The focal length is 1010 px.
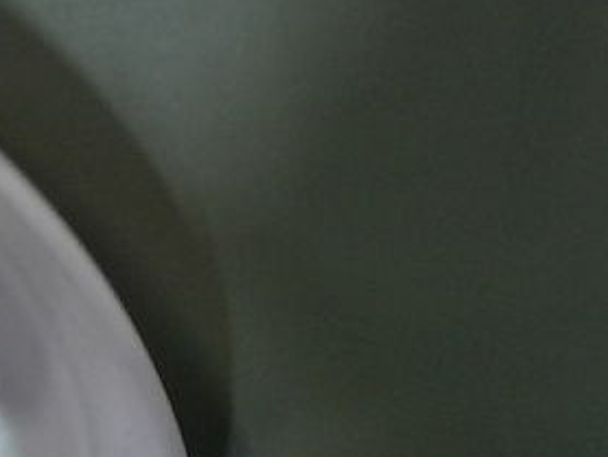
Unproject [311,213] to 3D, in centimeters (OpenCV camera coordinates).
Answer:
(0.1, -0.2, 16.3)

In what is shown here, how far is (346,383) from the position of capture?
176mm

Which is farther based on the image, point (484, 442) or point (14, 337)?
point (484, 442)

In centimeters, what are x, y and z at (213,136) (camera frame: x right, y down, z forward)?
(-1.4, -1.4, 15.7)

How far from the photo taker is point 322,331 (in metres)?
0.171

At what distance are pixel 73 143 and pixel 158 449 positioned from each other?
5.0 centimetres

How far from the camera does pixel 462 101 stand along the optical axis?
0.519ft

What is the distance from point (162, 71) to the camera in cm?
15.2

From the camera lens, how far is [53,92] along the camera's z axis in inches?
5.98

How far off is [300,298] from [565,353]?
0.045 meters

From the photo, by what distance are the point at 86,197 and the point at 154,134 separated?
0.015 meters

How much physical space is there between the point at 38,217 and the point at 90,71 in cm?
2.4

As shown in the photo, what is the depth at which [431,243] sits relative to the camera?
16.7 cm

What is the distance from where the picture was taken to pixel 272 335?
0.171 meters

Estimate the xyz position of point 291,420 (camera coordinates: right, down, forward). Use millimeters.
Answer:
(-2, 33, 178)

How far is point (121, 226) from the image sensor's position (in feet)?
0.529

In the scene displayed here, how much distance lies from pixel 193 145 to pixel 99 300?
0.093 feet

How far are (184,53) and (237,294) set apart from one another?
41 mm

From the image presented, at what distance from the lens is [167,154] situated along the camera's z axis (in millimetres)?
158
